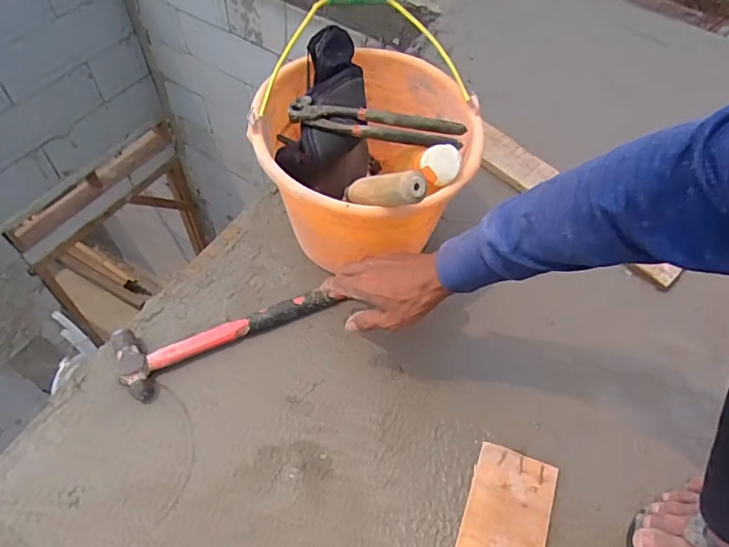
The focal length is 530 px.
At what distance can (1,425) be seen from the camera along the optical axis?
7.968ft

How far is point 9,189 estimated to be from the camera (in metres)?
2.003

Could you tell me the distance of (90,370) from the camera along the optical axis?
0.679 m

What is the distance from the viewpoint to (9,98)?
1824 millimetres

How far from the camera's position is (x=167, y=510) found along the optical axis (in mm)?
592

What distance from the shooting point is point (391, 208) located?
1.926 ft

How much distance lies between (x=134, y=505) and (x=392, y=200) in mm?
437

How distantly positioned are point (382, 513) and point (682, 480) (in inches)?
13.34

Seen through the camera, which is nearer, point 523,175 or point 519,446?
point 519,446

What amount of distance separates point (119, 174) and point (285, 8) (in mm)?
1191

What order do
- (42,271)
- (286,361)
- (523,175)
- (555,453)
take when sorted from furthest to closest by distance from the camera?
(42,271) > (523,175) > (286,361) > (555,453)

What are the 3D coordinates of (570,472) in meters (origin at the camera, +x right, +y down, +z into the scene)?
(0.242, 0.234, 0.621)

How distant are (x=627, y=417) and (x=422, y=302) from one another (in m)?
0.318

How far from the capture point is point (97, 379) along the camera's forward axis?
2.209 feet

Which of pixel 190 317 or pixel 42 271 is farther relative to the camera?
pixel 42 271

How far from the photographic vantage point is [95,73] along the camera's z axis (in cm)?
197.5

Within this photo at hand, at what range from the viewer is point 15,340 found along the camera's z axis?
227.7 cm

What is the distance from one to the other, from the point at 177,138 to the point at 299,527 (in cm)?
217.4

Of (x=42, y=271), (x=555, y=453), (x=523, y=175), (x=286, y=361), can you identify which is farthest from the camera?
(x=42, y=271)

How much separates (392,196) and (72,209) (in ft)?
6.855

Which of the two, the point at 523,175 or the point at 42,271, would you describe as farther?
the point at 42,271

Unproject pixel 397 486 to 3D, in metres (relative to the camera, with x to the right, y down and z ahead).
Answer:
(0.039, 0.246, 0.619)

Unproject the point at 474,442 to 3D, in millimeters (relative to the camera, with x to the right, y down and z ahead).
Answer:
(135, 206, 647)
